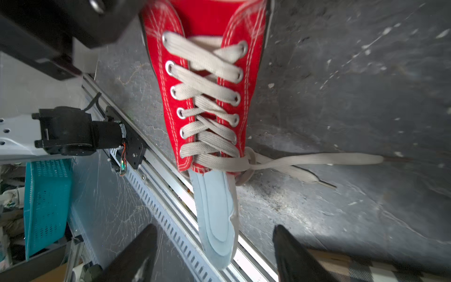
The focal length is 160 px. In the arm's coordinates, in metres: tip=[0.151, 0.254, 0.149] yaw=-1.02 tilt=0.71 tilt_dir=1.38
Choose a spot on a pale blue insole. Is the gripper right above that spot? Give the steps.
Pale blue insole: pixel (214, 215)
Going straight down, the gripper lands at: (274, 180)
Error right in the picture ≈ -0.024 m
Error up in the picture ≈ -0.009 m
Picture right, in the arm's axes = (cos(yaw), sin(yaw)) = (cos(-1.02), sin(-1.02)) = (0.523, -0.852)
Picture up, in the arm's axes = (-sin(yaw), cos(yaw)) = (0.852, 0.523)
Move = error right × picture right + error up × picture up = -0.024 × (0.523, -0.852) + (-0.009) × (0.852, 0.523) = (-0.020, 0.016) m
Target = tip + move = (0.151, 0.254) + (-0.020, 0.016) = (0.131, 0.270) m
Distance to move = √((-0.020)² + 0.016²) = 0.026 m
Lined up (within 0.02 m)? 0.026 ≥ 0.02, so no
